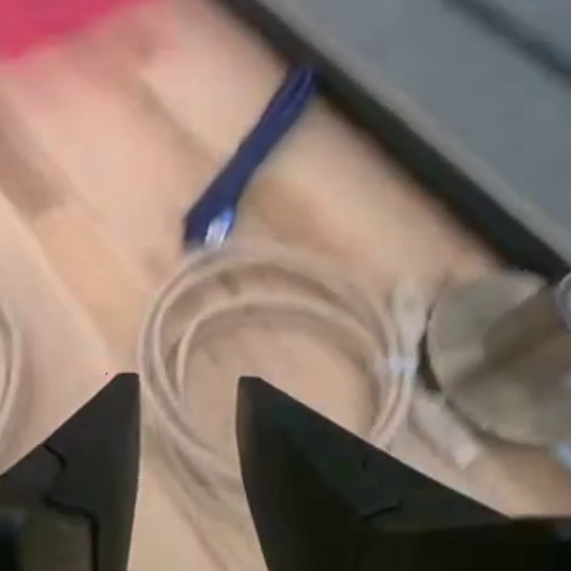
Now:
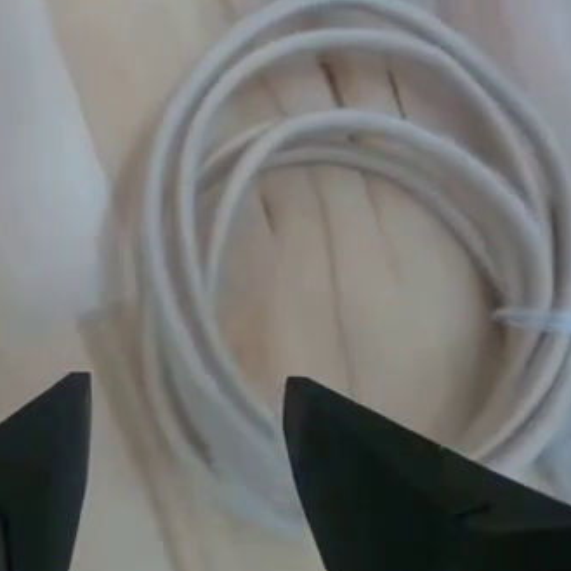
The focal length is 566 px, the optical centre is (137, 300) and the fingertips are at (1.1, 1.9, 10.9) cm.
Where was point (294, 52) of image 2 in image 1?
[203, 277]
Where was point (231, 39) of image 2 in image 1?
[167, 281]
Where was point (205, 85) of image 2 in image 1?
[157, 305]
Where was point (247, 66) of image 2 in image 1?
[178, 289]
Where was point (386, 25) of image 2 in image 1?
[246, 252]
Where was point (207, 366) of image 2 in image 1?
[193, 440]
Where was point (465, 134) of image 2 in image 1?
[312, 292]
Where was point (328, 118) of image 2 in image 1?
[231, 303]
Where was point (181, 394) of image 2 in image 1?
[186, 457]
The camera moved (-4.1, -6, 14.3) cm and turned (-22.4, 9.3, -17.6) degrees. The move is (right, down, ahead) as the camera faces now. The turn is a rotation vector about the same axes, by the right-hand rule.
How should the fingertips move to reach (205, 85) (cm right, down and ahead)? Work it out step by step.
Match in image 1: (157, 305)
Lens distortion: small
With the camera's turn undone = (157, 305) rotated by (22.4, -9.3, 17.6) degrees = (97, 67)
Parallax in x = 97 - 205 = -108 px
Pixels from centre = 97 - 137 = -40 px
Depth = (focal length × move right - pixels from centre × move ahead) / parallax = (566 × (-4.1) - (-40) × 14.3) / (-108) = (-2320.6 - (-572)) / (-108) = -1748.6 / (-108) = 16.2 cm
Right of the camera = (x - centre x) × depth / focal length = (205 - 137) × 16.2 / 566 = 1.9 cm
Down from the camera = (y - centre y) × depth / focal length = (85 - 300) × 16.2 / 566 = -6.2 cm
From the fingertips = (right, down, depth) - fingertips = (1.9, -6.2, 16.2) - (1.1, 1.9, 10.9) = (0.8, -8.1, 5.3) cm
Would the fingertips close on that exact spot? no
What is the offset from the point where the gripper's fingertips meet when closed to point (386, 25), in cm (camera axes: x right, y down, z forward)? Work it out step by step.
Match in image 1: (246, 252)
Lens distortion: small
With the camera's turn undone = (246, 252) rotated by (22.4, -9.3, 17.6) degrees = (206, 42)
Parallax in x = 206 - 386 = -180 px
Pixels from centre = 206 - 137 = 69 px
Depth = (focal length × move right - pixels from centre × move ahead) / parallax = (566 × (-4.1) - 69 × 14.3) / (-180) = (-2320.6 - 986.7) / (-180) = -3307.3 / (-180) = 18.4 cm
Right of the camera = (x - centre x) × depth / focal length = (386 - 137) × 18.4 / 566 = 8.1 cm
Down from the camera = (y - centre y) × depth / focal length = (25 - 300) × 18.4 / 566 = -8.9 cm
From the fingertips = (right, down, depth) - fingertips = (8.1, -8.9, 18.4) - (1.1, 1.9, 10.9) = (7.0, -10.8, 7.5) cm
Would the fingertips close on that exact spot? no
